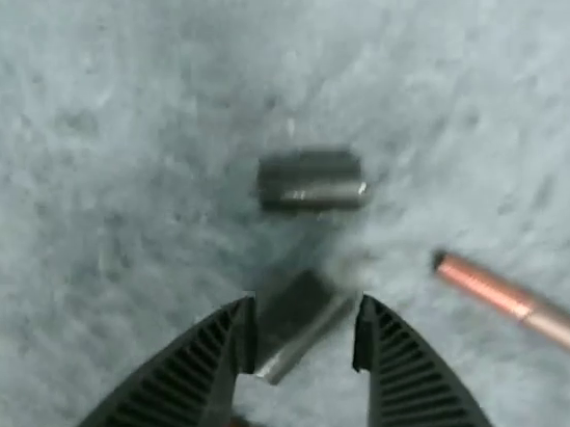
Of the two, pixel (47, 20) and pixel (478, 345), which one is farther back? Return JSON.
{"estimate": "pixel (47, 20)"}

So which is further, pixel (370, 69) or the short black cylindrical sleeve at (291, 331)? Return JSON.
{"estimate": "pixel (370, 69)"}

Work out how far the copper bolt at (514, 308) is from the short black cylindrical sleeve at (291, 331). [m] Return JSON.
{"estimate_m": 0.070}

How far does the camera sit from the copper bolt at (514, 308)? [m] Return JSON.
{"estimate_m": 0.145}

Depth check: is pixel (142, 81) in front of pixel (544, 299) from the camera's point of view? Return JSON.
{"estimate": false}

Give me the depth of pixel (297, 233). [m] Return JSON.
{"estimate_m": 0.162}

